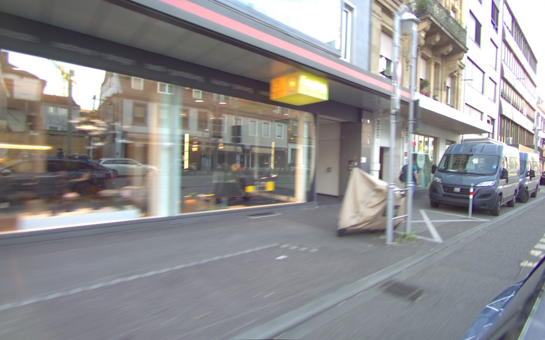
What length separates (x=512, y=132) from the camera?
30.0 meters

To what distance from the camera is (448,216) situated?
848 centimetres

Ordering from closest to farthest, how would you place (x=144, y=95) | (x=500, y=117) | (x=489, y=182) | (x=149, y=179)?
1. (x=149, y=179)
2. (x=144, y=95)
3. (x=489, y=182)
4. (x=500, y=117)

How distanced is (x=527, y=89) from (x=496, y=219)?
37.2m

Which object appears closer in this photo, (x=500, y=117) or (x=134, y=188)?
(x=134, y=188)

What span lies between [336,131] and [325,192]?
263cm

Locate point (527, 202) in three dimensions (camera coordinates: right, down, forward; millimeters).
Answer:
(11338, 1409, 12681)

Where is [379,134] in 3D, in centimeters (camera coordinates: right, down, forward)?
(430, -136, 1138)

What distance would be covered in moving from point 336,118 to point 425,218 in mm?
5416

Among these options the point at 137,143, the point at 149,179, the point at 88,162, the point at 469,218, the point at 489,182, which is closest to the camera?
the point at 137,143

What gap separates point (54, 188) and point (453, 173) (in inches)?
498

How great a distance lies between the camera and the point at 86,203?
7823 millimetres

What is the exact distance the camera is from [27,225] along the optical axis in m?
4.80

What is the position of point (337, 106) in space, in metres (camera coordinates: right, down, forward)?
(2.24, -2.12, 9.72)

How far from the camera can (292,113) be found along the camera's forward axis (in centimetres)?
924

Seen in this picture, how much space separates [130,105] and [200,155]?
3649 mm

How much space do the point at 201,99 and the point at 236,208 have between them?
9.19 ft

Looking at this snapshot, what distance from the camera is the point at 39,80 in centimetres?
617

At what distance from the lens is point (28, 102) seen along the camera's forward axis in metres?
8.82

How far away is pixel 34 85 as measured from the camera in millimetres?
6635

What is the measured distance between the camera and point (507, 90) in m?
28.0

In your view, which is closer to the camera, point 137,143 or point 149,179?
point 137,143

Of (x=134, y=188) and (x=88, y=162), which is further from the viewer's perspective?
(x=88, y=162)
